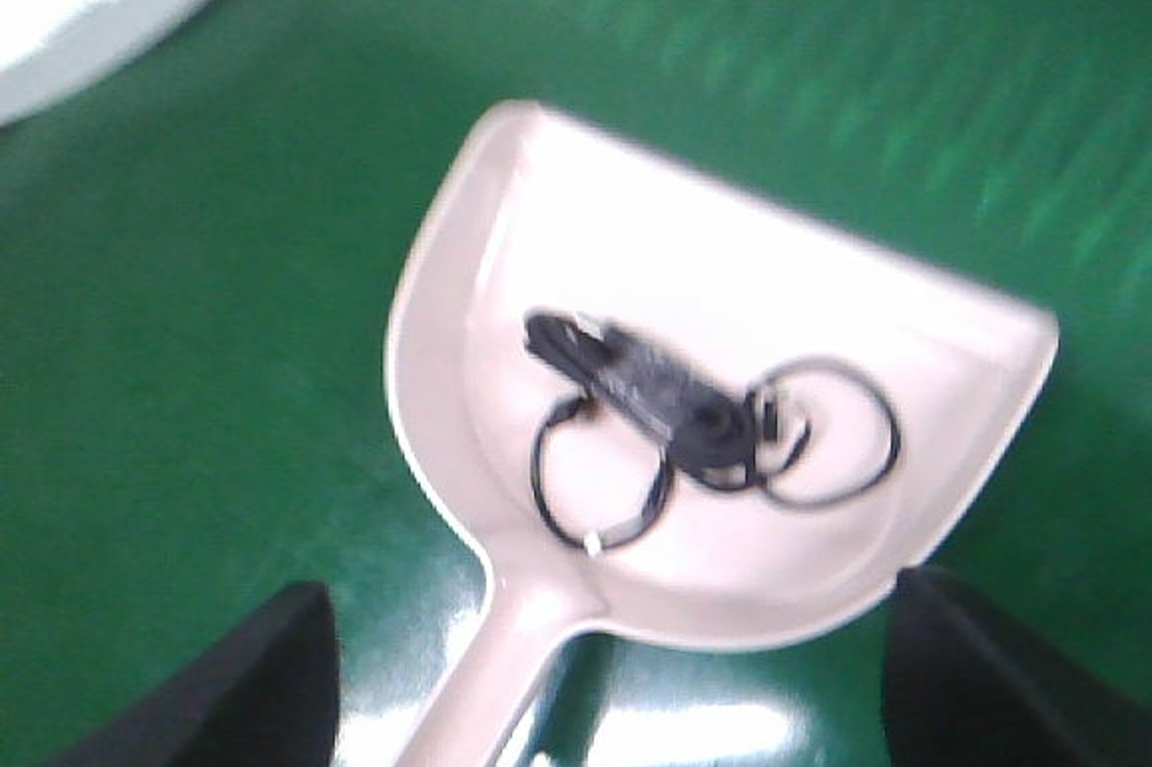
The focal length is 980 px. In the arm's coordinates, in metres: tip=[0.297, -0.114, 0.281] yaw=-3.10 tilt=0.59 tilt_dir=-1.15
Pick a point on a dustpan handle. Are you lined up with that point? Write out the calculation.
Dustpan handle: pixel (469, 740)
Where the gripper would land: (758, 588)
Offset right in the image ~ -0.085 m
Offset up in the image ~ -0.046 m
Image right, in the arm's axes = (cos(yaw), sin(yaw)) = (cos(-3.10), sin(-3.10)) = (-0.999, -0.042)
Image up, in the arm's axes = (-sin(yaw), cos(yaw)) = (0.042, -0.999)
Move = offset right * image right + offset up * image up = -0.085 * (-0.999, -0.042) + (-0.046) * (0.042, -0.999) = (0.083, 0.050) m
Goal = tip + move = (0.297, -0.114) + (0.083, 0.050) = (0.380, -0.064) m
Length of the move = sqrt(0.083**2 + 0.050**2) = 0.097 m
Lined up (within 0.02 m)? 0.097 >= 0.02, so no
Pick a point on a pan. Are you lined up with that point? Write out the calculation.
Pan: pixel (658, 281)
Where the gripper would land: (758, 588)
Offset right in the image ~ -0.038 m
Offset up in the image ~ 0.123 m
Image right, in the arm's axes = (cos(yaw), sin(yaw)) = (cos(-3.10), sin(-3.10)) = (-0.999, -0.042)
Image up, in the arm's axes = (-sin(yaw), cos(yaw)) = (0.042, -0.999)
Move = offset right * image right + offset up * image up = -0.038 * (-0.999, -0.042) + 0.123 * (0.042, -0.999) = (0.043, -0.121) m
Goal = tip + move = (0.297, -0.114) + (0.043, -0.121) = (0.340, -0.235) m
Length of the move = sqrt(0.043**2 + (-0.121)**2) = 0.128 m
Lined up (within 0.02 m)? 0.128 >= 0.02, so no
